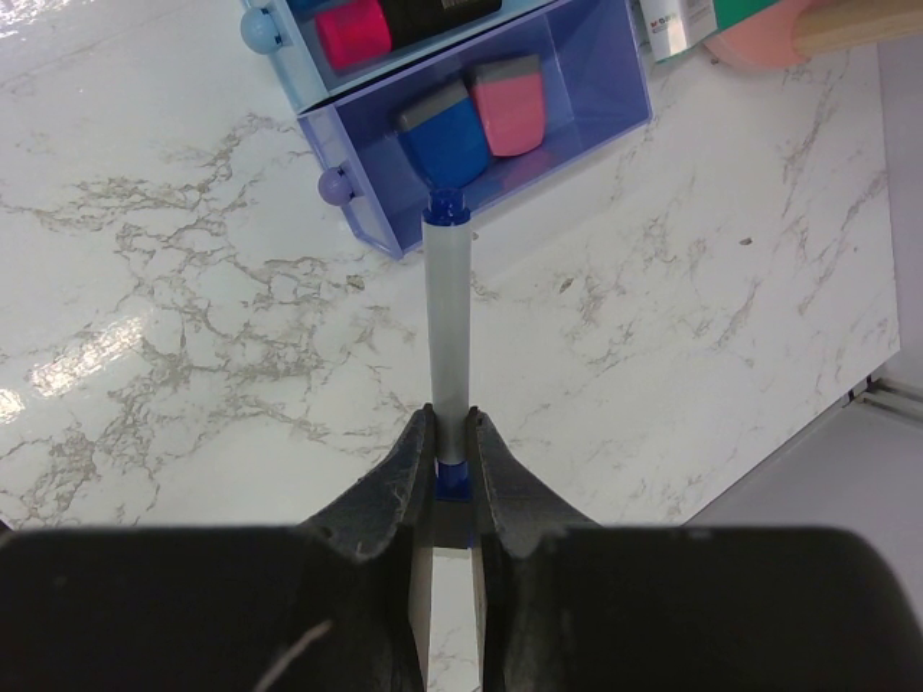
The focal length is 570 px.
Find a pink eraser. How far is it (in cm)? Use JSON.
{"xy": [508, 92], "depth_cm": 31.9}
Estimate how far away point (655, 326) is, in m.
0.45
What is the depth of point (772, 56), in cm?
38.7
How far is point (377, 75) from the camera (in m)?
0.24
